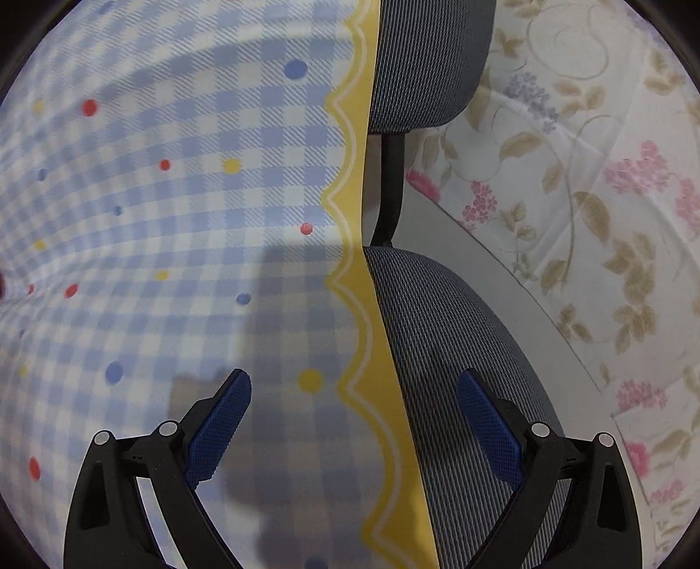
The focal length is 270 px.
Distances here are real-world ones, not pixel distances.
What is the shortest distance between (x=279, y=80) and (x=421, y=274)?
170mm

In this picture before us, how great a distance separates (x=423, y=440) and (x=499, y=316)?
197mm

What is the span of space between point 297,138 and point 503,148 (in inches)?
9.10

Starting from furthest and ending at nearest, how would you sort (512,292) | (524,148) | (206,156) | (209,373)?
(512,292), (524,148), (206,156), (209,373)

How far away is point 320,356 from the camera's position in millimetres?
144

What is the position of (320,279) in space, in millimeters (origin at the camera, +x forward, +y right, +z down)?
(181, -22, -14)

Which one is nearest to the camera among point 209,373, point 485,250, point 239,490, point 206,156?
point 239,490

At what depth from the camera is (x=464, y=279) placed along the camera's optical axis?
0.950ft

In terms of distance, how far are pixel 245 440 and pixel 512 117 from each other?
0.364 meters

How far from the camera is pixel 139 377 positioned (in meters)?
0.115

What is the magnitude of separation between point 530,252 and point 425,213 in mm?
157

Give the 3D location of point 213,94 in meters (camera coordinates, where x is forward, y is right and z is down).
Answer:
(0.122, -0.093, -0.136)

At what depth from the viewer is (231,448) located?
0.105 metres

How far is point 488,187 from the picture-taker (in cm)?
27.8

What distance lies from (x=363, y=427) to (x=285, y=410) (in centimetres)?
3.9

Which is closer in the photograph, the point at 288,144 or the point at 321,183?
the point at 288,144

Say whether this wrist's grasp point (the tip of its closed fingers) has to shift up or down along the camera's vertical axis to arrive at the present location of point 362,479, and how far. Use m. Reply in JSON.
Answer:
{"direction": "down", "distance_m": 0.045}

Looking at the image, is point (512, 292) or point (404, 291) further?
point (512, 292)

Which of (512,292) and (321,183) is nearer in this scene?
(321,183)

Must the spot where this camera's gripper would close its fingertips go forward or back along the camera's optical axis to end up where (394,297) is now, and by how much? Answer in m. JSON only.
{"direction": "forward", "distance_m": 0.046}

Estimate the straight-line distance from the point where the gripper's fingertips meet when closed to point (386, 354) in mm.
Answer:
26

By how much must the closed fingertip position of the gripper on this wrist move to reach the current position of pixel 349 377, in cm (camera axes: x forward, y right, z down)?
(0.8, -0.3, 0.4)

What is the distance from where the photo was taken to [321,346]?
0.485 feet

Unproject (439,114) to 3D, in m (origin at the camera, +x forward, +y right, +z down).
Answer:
(0.162, 0.066, -0.141)

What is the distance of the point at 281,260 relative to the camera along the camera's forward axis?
18.9cm

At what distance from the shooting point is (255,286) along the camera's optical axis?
0.173 m

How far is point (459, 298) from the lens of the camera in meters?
0.179
